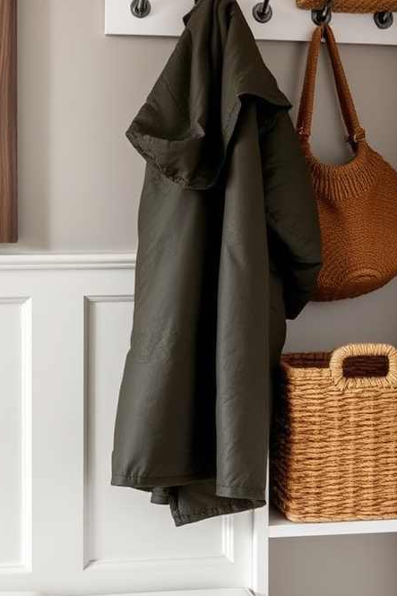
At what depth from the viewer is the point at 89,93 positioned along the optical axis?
2577 mm

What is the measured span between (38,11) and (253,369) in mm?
862

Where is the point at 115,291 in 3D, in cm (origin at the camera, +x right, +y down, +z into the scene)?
(-17, -1, 253)

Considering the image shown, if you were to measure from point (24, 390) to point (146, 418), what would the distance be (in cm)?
33

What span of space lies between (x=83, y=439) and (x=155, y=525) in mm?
237

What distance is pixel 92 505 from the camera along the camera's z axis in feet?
8.40

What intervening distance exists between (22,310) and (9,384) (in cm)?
15

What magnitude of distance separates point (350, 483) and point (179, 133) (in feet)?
2.46

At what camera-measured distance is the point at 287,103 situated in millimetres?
2350

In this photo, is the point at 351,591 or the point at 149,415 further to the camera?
the point at 351,591

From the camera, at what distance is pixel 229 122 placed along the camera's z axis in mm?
2306

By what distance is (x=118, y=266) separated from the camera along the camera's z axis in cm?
252

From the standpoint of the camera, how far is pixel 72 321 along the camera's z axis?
251cm

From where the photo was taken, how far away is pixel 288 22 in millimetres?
2618

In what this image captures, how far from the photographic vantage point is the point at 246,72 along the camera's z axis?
2.31 metres

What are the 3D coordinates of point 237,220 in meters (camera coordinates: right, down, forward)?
(0.07, -0.14, 2.29)

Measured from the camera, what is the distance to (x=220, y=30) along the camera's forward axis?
94.1 inches

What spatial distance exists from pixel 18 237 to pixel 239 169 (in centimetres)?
51

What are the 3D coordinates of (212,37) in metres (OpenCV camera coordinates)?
(0.03, -0.49, 2.38)
